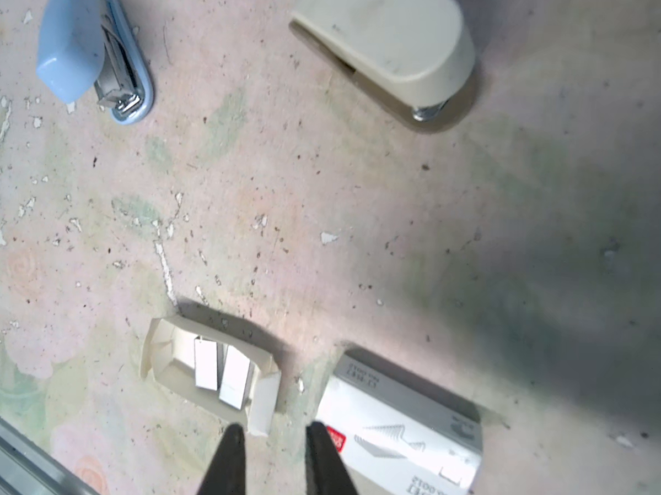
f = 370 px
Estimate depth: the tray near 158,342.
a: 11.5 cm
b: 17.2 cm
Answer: b
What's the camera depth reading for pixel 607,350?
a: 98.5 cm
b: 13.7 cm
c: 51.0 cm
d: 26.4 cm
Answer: b
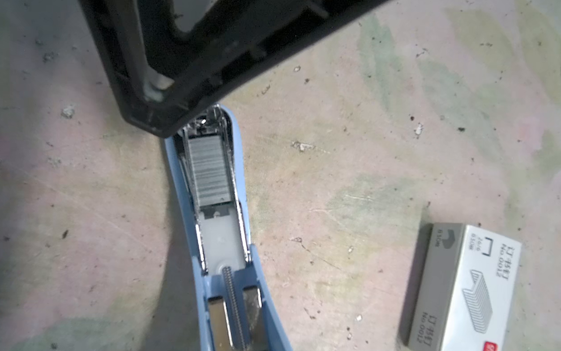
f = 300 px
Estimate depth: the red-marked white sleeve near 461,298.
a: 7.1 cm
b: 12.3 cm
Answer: b
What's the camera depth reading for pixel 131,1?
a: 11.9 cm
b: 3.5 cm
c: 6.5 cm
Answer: c
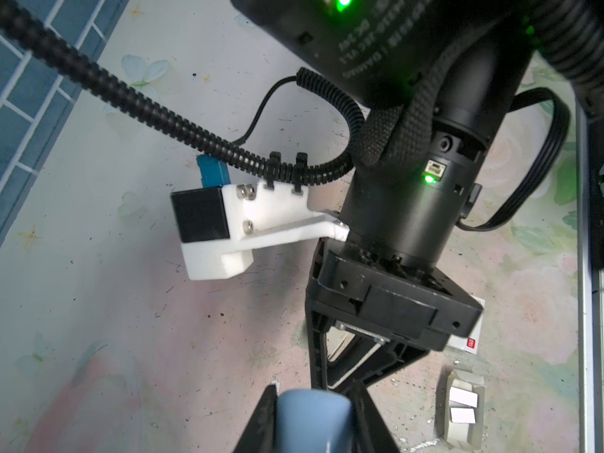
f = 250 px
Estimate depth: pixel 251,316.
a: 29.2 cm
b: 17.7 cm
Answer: a
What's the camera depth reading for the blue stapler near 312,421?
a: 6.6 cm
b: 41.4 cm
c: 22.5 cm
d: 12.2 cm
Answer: a
